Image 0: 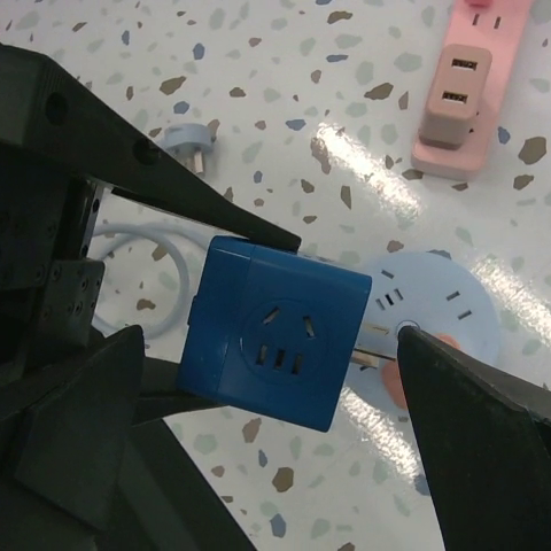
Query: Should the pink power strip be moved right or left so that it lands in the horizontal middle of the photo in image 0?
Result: Left
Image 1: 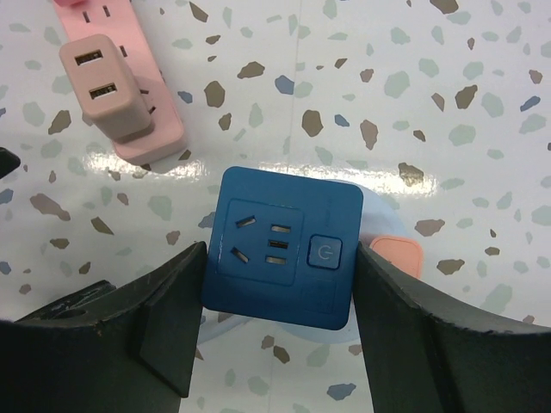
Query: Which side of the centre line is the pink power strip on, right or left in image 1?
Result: Left
